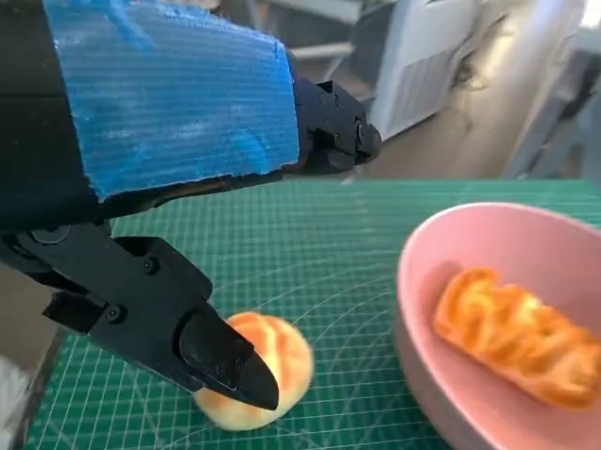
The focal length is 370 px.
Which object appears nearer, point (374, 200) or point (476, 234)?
point (476, 234)

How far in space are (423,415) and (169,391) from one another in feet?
0.583

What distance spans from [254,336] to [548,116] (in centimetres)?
119.4

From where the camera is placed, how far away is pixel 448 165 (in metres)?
1.620

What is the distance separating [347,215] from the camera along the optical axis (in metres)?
0.404

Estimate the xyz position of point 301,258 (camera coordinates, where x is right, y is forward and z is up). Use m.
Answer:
(0.001, 0.352, -0.032)

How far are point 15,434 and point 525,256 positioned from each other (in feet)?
1.220

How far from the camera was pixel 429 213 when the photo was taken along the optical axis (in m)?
0.417

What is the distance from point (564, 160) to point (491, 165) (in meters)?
0.674

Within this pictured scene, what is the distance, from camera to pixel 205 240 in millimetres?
360

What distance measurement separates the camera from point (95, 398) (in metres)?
0.245

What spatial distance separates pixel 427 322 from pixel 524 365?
6.7 centimetres

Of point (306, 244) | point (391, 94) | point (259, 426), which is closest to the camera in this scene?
point (259, 426)

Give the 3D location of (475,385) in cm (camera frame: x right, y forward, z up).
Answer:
(12.5, 26.2, -11.5)

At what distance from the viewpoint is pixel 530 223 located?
0.283 m

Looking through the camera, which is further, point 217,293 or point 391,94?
point 391,94

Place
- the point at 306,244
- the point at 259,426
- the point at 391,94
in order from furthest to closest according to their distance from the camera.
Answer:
the point at 391,94 → the point at 306,244 → the point at 259,426

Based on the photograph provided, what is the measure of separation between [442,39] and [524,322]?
1.622 m

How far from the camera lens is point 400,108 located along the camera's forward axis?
1590 millimetres

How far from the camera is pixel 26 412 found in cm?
23.4

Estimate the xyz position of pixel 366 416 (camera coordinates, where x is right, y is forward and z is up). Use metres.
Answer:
(0.045, 0.253, -0.132)

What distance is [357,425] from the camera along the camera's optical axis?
24.8 cm

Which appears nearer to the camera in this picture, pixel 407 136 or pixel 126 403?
pixel 126 403
